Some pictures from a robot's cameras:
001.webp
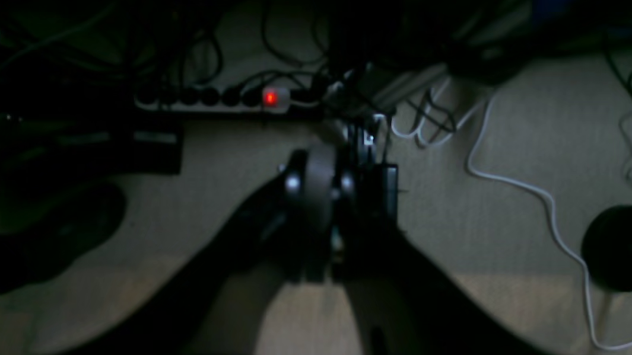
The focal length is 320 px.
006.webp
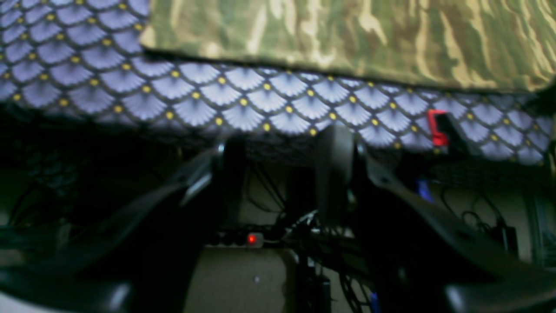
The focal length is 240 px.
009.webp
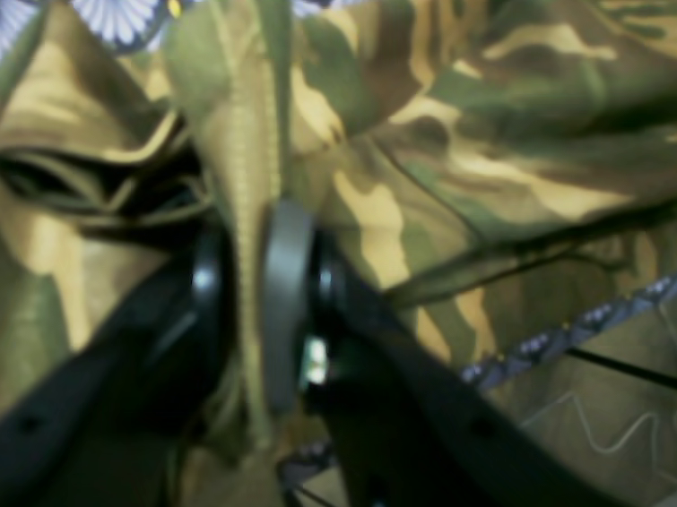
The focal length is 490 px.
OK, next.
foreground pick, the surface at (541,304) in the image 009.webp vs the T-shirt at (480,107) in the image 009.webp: T-shirt at (480,107) in the image 009.webp
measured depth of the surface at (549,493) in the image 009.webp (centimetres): 5.7
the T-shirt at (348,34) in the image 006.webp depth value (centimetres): 23.2
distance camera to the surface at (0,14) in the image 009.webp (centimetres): 14.3
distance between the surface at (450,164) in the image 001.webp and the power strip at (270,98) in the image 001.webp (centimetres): 47.0
